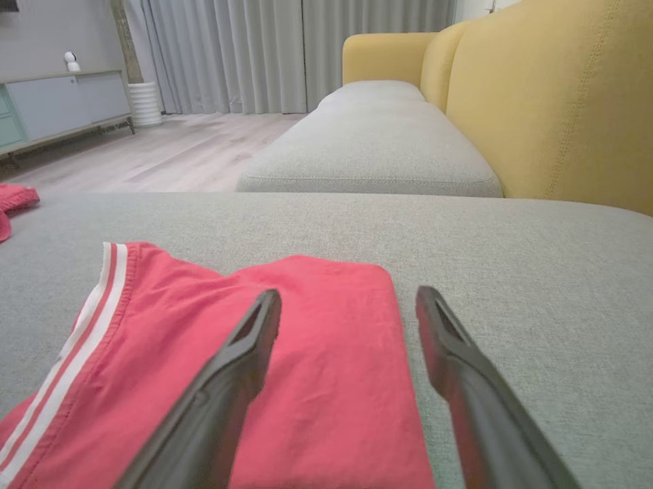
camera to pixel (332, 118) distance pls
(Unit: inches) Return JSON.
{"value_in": 42}
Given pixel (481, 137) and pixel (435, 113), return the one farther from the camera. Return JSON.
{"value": "pixel (435, 113)"}
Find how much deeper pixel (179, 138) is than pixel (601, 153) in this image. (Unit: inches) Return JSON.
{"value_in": 91}
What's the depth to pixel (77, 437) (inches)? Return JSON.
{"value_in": 6}
